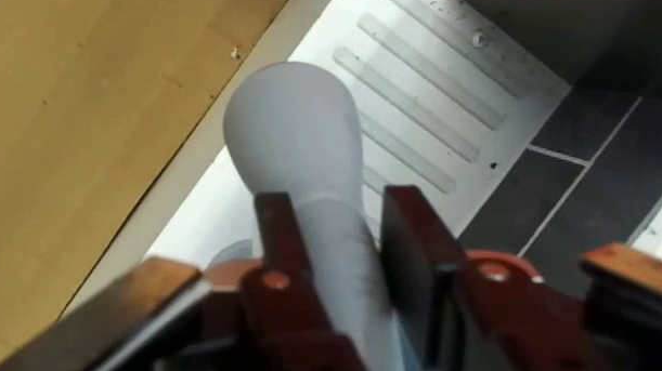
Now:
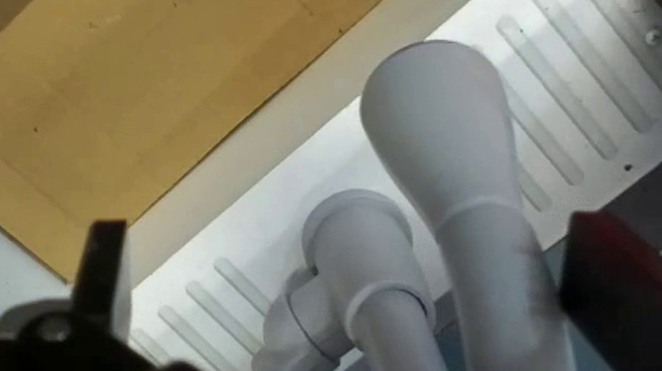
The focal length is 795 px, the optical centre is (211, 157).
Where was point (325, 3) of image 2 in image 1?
[189, 73]
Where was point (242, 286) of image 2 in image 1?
hidden
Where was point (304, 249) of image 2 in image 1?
hidden
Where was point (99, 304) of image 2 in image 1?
on the gripper
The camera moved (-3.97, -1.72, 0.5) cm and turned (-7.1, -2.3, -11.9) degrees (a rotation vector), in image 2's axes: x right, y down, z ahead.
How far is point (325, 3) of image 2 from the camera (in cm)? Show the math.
In image 1: (189, 73)
Lens distortion: small
Corrected for the turn = (189, 73) rotated by (7.1, 2.3, 11.9) degrees = (249, -27)
Disparity in x = 249 − 325 = -76 px
Pixels from centre = 249 − 211 = 38 px
Depth = (focal length × move right − pixels from centre × move ahead) ÷ disparity = (795 × (-3.97) − 38 × 0.5) ÷ (-76) = (-3156.15 − 19) ÷ (-76) = -3175.15 ÷ (-76) = 41.8 cm
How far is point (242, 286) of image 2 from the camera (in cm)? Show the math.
In image 1: hidden, so can't triangulate
Depth by eye ≈ 36.2 cm
